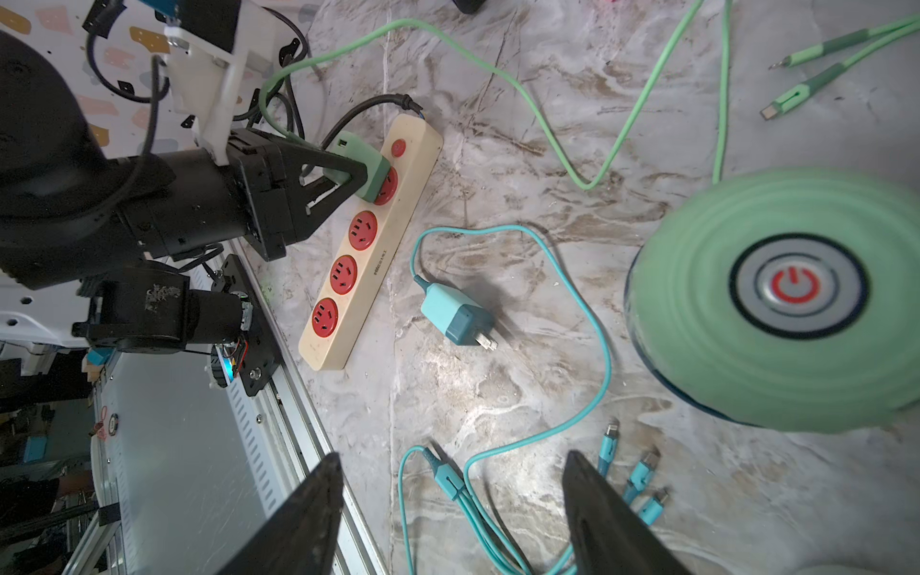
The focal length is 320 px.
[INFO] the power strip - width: 5.1 cm.
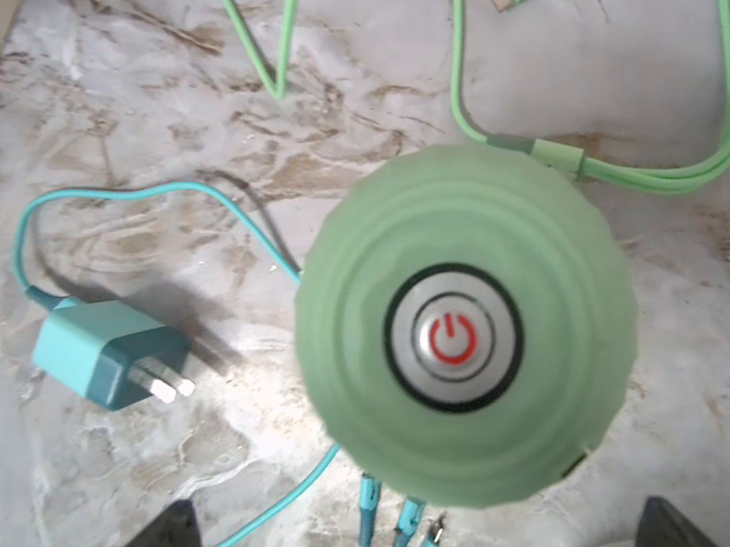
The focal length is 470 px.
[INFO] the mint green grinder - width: 7.2 cm.
